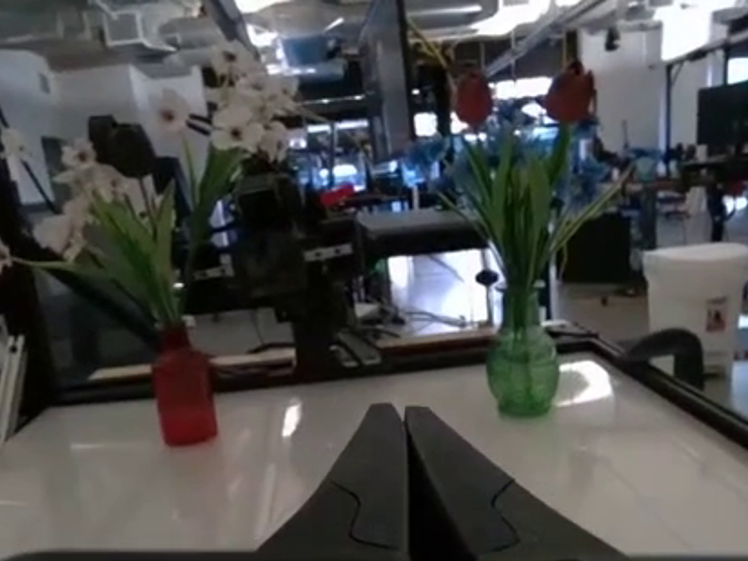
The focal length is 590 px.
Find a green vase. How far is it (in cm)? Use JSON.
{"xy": [525, 356], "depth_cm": 59.3}
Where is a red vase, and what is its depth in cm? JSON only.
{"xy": [182, 369], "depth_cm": 59.8}
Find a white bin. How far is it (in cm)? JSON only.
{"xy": [698, 273], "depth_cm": 277.2}
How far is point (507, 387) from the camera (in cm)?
60.5
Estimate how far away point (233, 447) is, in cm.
59.9
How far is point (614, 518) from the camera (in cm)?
41.8
